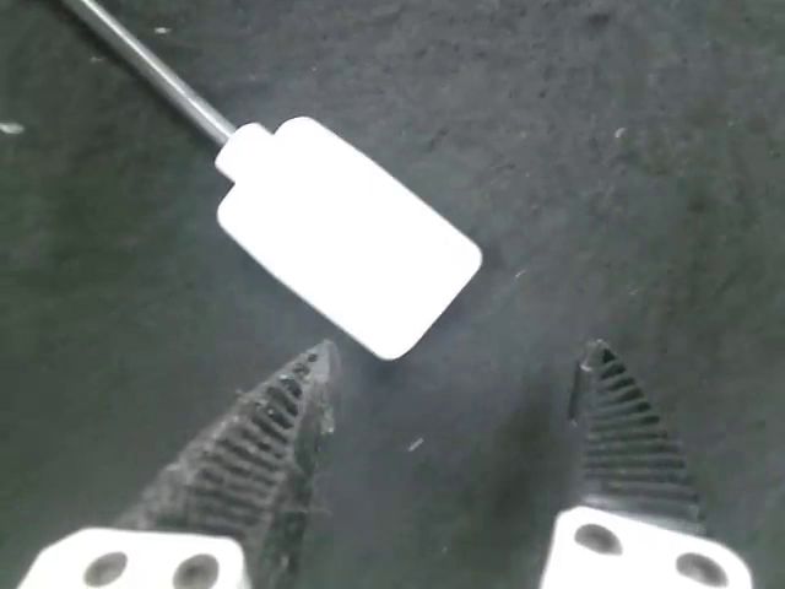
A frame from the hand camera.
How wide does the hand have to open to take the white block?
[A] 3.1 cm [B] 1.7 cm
A
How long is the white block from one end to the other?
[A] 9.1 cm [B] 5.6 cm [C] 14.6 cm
B
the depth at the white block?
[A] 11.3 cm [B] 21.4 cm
A
